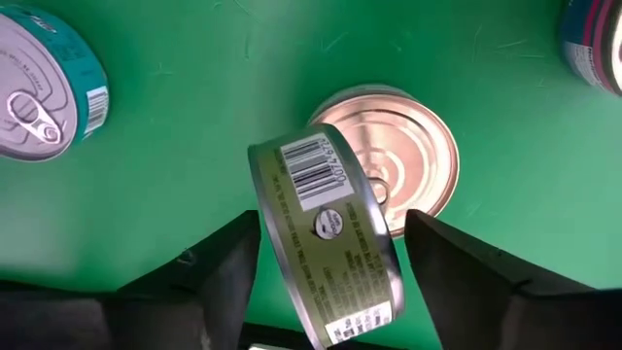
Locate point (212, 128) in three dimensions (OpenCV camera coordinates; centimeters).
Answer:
(-6.4, -2.9, 20.8)

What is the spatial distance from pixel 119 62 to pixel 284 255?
0.17m

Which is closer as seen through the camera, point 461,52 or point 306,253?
point 306,253

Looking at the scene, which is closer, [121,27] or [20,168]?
[121,27]

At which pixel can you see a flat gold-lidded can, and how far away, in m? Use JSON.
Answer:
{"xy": [418, 155], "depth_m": 0.161}

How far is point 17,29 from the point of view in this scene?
15.9 centimetres

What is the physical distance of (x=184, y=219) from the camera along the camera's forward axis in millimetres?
245

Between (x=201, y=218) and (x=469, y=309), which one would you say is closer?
(x=469, y=309)

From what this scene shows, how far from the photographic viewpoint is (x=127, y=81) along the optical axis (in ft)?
0.65

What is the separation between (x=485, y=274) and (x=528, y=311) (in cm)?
1.1

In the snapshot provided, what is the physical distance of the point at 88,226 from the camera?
0.26 m

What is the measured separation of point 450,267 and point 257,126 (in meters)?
0.15

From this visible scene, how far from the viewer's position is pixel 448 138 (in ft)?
0.52

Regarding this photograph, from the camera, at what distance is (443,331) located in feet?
0.27

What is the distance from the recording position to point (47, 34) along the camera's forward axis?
168 mm

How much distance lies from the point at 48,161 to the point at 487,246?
0.28m

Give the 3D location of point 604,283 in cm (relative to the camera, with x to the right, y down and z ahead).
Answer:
(22.9, 8.6, 24.3)

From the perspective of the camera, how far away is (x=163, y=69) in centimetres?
19.2
